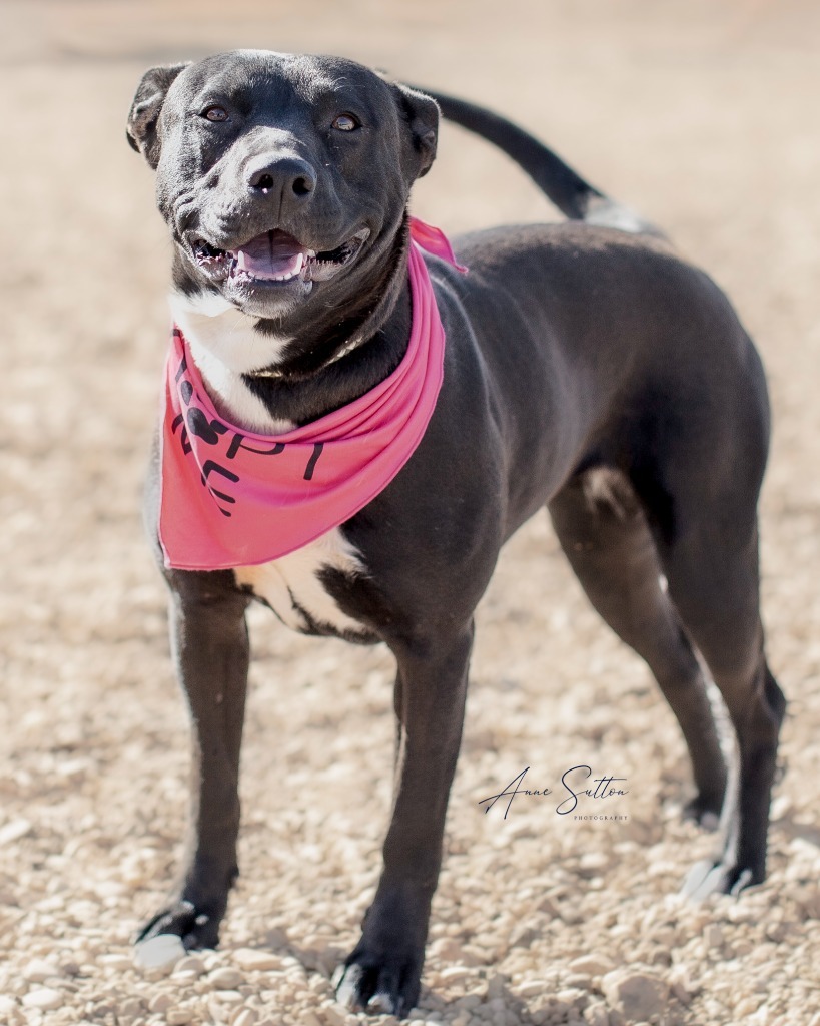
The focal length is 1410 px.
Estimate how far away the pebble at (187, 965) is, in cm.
328.3
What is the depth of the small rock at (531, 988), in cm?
327.7
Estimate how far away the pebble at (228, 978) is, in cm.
322.5
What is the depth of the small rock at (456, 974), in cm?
334.8
